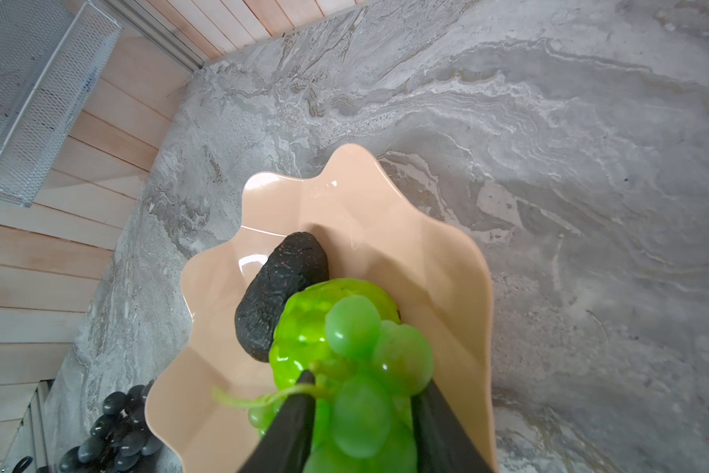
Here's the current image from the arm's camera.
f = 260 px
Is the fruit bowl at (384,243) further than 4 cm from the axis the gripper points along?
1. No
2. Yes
1. No
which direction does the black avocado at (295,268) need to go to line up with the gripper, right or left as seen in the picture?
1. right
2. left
1. right
